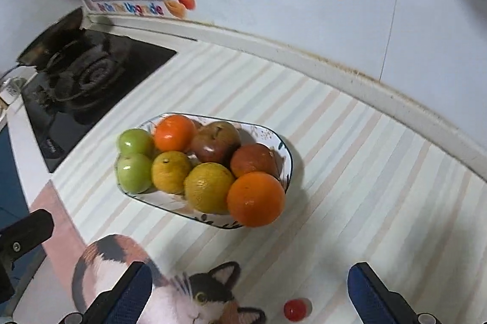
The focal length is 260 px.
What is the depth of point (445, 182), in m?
0.311
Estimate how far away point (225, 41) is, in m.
0.503
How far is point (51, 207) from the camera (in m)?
0.413
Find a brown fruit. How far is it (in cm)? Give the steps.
Pixel: (254, 157)
Edge pixels: (231, 160), (274, 160)
Size in pixels = 274 - 231 = 43 px
Real size ≈ 5.3 cm
Depth = focal length × real size / size in pixels = 260 × 5.3 / 43 = 32.0 cm
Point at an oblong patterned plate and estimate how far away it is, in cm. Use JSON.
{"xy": [251, 132], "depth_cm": 37.4}
